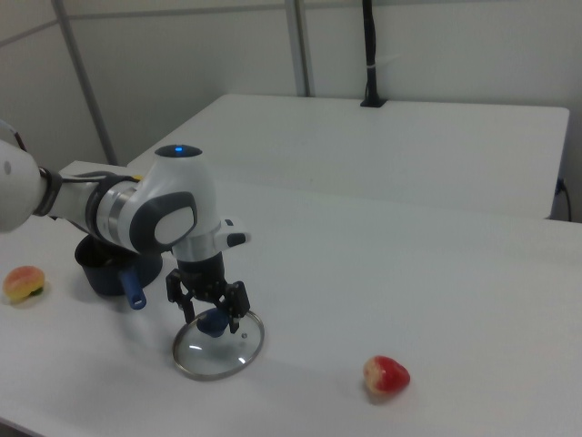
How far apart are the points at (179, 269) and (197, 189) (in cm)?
16.1
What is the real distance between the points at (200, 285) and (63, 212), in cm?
24.4
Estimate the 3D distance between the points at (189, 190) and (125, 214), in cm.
10.1
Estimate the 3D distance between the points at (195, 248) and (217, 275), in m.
0.075
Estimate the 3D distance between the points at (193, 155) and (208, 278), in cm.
21.3
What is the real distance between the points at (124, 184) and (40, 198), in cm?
11.3
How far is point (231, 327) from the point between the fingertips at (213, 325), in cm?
5.0
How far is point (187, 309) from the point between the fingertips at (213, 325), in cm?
5.4
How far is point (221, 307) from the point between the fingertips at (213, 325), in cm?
7.7
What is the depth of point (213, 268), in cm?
89.7
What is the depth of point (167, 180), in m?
0.779
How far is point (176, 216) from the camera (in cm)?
77.4
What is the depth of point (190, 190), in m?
0.805
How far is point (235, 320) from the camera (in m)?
0.952
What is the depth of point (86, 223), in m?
0.799
